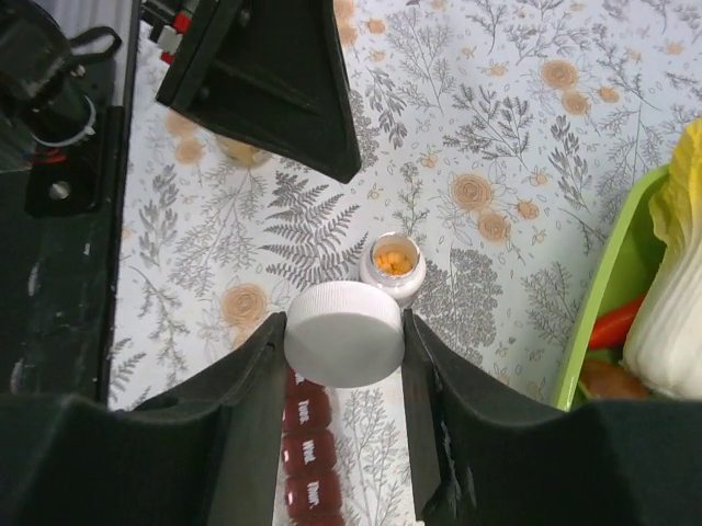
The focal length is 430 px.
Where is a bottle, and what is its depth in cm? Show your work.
Location: (393, 263)
Endpoints: (368, 247), (422, 284)
Size in pixels = √((422 − 368)² + (284 − 247)²) = 65 px
Actual size ≈ 4.7 cm
Distance = focal length × actual size ÷ size in pixels = 430 × 4.7 ÷ 65 = 31.1 cm
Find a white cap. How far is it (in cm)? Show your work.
Location: (344, 339)
Endpoints: (285, 334), (403, 334)
Size in pixels = 403 − 285 = 118 px
Actual size ≈ 3.5 cm
Distance = focal length × actual size ÷ size in pixels = 430 × 3.5 ÷ 118 = 12.8 cm
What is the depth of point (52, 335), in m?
0.371
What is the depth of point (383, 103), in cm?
45.2
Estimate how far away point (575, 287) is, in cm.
38.0
